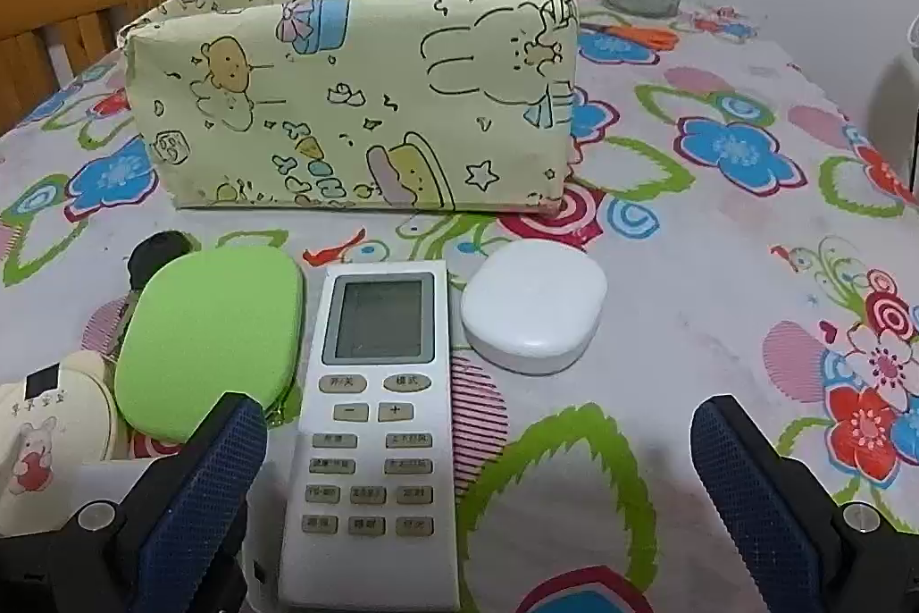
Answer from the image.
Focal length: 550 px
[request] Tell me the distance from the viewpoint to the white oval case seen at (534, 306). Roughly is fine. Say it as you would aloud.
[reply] eighteen centimetres
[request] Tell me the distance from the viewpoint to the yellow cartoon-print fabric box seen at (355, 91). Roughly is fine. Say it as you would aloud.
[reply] twenty centimetres
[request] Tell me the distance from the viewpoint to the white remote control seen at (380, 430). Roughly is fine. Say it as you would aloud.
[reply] fourteen centimetres
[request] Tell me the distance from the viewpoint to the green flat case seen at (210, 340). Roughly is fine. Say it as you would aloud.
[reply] eighteen centimetres
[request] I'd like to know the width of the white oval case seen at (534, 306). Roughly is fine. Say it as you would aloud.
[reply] five centimetres
